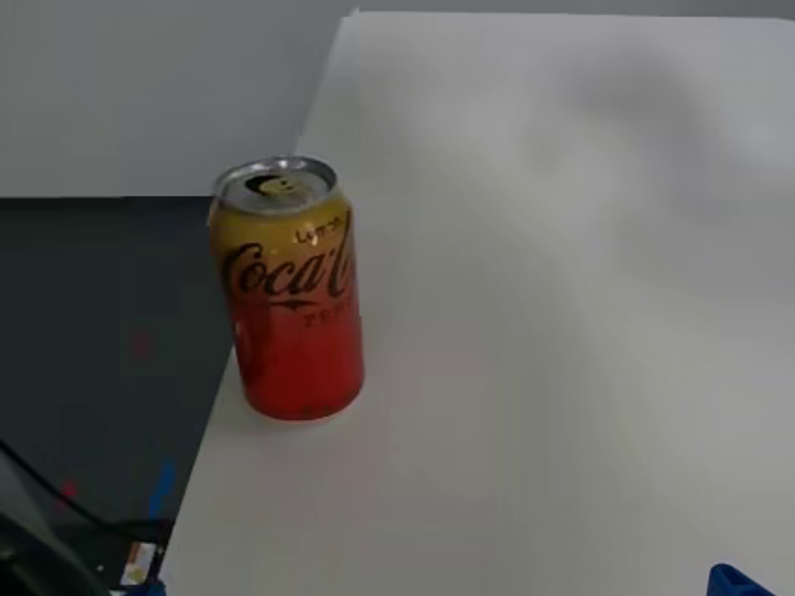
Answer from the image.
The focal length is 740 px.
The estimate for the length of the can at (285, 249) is 13 centimetres.
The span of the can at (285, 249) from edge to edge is 6 centimetres.
